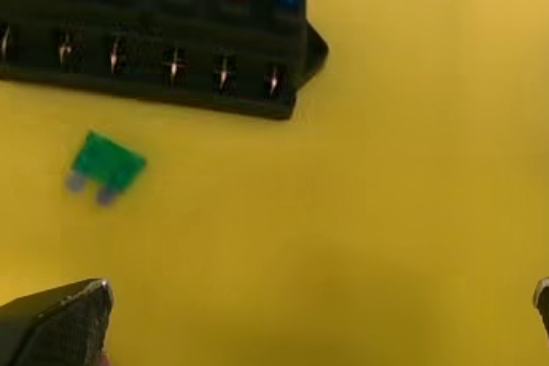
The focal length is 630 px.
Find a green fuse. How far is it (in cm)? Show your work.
Pixel: (102, 163)
Endpoints: (75, 157), (129, 184)
Apparent span = √((129 - 75)² + (184 - 157)²) = 60 px
Physical span ≈ 1.7 cm
Depth = focal length · physical span / apparent span = 630 · 1.7 / 60 = 17.9 cm
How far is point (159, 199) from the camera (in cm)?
18.0
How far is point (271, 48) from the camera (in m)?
0.18
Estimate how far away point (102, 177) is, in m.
0.17
